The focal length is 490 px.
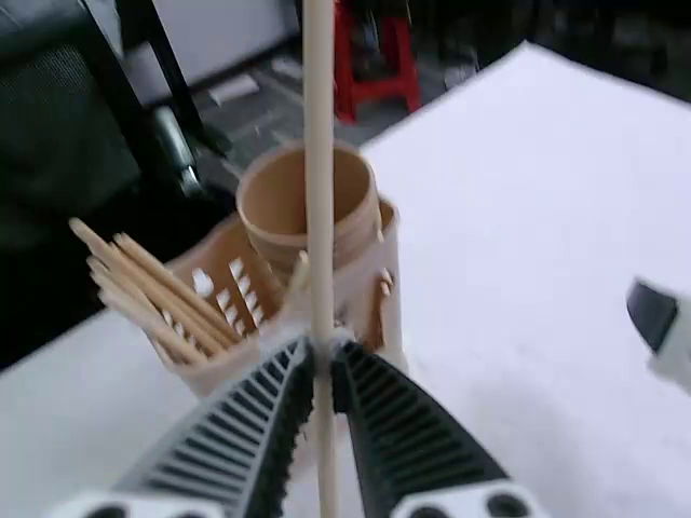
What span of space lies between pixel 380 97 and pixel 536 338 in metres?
1.83

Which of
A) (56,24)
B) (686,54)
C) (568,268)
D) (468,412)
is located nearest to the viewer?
(468,412)

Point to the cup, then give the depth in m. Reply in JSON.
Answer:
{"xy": [292, 200], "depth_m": 0.297}

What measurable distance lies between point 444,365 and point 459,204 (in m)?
0.18

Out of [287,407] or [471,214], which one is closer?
[287,407]

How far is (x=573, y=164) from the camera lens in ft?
1.68

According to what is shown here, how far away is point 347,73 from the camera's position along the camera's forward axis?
187.8 cm

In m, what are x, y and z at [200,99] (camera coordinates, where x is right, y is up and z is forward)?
(-0.673, 0.735, 2.259)

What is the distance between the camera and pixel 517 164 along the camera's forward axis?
52.3 cm

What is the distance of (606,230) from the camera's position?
446 millimetres

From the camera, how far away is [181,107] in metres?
1.89

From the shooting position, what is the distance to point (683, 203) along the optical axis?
454 mm

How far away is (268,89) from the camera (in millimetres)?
2235

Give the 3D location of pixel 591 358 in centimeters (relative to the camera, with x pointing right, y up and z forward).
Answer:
(18.5, -7.5, 36.9)

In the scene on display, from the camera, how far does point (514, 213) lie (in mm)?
478

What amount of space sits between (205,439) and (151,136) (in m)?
0.64

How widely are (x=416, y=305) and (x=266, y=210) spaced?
0.19 metres

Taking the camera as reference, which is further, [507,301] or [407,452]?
[507,301]
